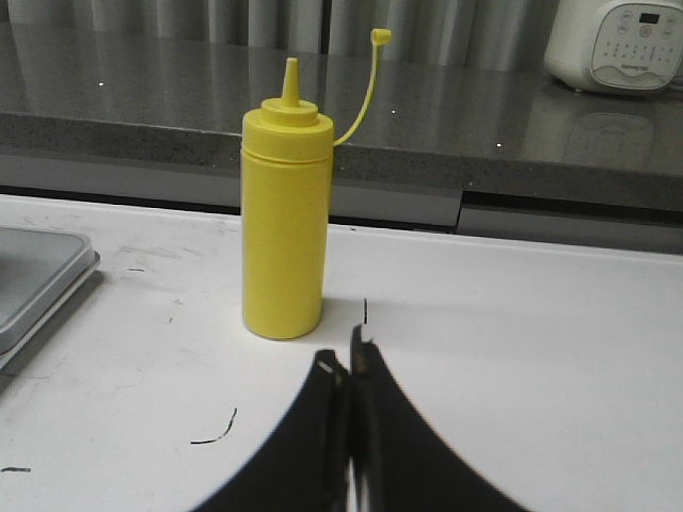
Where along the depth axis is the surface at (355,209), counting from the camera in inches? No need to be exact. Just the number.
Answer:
24
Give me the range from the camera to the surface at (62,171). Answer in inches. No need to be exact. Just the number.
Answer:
23
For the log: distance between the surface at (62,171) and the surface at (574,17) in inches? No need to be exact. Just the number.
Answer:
33
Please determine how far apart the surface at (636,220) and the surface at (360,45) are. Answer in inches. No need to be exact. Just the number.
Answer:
29
